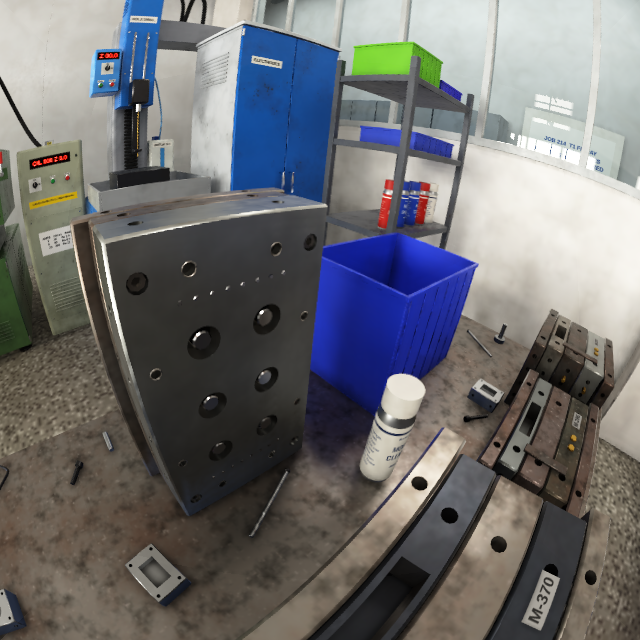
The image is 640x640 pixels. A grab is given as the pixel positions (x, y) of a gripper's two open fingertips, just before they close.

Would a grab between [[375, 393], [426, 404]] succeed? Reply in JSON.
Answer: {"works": true}

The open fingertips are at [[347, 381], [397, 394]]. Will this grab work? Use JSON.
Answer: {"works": false, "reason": "finger_hits_object"}

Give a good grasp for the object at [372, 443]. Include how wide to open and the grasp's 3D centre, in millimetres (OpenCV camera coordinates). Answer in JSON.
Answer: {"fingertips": [[376, 394], [425, 410]], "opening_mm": 80, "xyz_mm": [124, 126, 485]}

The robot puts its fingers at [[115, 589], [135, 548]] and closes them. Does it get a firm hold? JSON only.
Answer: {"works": false, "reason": "slips"}

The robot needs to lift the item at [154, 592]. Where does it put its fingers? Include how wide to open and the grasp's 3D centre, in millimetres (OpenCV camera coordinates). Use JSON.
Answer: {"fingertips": [[141, 592], [178, 561]], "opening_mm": 81, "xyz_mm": [-237, 381, 344]}

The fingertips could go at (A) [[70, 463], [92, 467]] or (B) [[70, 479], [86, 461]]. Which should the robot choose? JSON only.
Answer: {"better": "A", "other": "slips"}

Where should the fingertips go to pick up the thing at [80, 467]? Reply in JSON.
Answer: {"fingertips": [[69, 466], [88, 474]]}

